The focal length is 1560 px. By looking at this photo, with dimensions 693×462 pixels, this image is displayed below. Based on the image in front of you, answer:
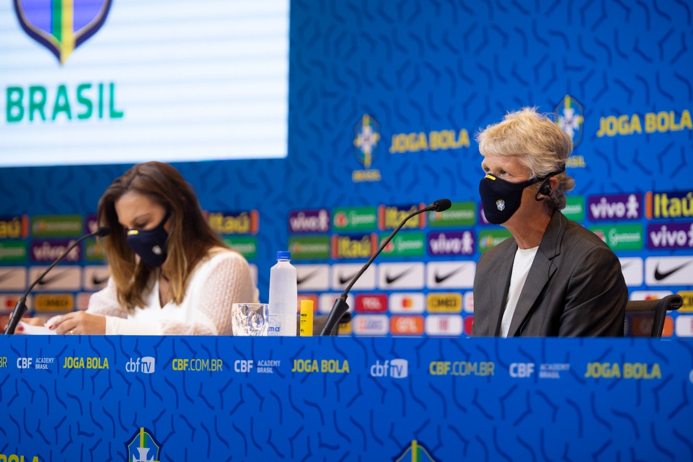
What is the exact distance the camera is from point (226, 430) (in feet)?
11.4

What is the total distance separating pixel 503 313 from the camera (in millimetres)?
5012

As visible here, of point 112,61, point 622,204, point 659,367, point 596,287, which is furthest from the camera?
point 112,61

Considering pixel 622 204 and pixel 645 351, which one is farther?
pixel 622 204

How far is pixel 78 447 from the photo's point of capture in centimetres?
371

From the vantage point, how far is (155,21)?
33.6 feet

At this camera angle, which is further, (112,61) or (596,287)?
(112,61)

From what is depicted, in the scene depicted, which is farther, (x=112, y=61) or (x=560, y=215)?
(x=112, y=61)

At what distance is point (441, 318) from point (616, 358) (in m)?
6.12

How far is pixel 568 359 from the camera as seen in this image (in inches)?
118

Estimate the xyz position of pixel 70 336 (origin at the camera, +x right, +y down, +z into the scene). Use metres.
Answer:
(-0.68, 0.26, 3.83)

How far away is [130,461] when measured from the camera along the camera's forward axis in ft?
11.7

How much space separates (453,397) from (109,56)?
754 cm

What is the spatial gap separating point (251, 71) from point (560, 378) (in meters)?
7.03

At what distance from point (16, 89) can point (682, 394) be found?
8356 mm

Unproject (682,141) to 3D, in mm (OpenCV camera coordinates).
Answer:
(1765, -472, 8180)

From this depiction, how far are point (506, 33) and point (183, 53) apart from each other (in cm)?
226

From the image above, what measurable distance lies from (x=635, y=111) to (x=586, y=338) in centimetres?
558

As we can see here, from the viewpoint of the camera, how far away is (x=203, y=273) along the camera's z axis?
575cm

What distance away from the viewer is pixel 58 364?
3832mm

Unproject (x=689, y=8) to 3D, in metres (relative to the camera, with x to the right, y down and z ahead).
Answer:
(1.82, -1.18, 8.27)

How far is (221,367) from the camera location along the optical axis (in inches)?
139

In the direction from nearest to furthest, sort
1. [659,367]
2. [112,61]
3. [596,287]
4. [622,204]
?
[659,367] < [596,287] < [622,204] < [112,61]
